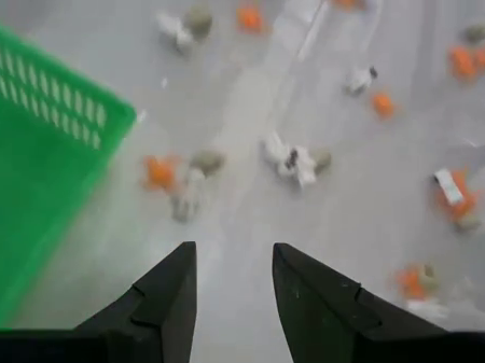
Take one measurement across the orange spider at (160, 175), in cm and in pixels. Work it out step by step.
Actual size ≈ 2.0 cm
Endpoints: (160, 187), (162, 159)
Size in pixels = √((162 − 160)² + (187 − 159)²) = 28 px
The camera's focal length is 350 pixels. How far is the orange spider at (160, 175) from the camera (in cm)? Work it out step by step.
Distance from the camera = focal length × actual size / size in pixels = 350 × 2.0 / 28 = 25.0 cm
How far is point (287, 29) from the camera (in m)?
0.314
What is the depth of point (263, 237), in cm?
24.9
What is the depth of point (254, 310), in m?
0.233
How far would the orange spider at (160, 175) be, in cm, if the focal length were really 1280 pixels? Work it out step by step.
Distance from the camera = focal length × actual size / size in pixels = 1280 × 2.0 / 28 = 91.4 cm
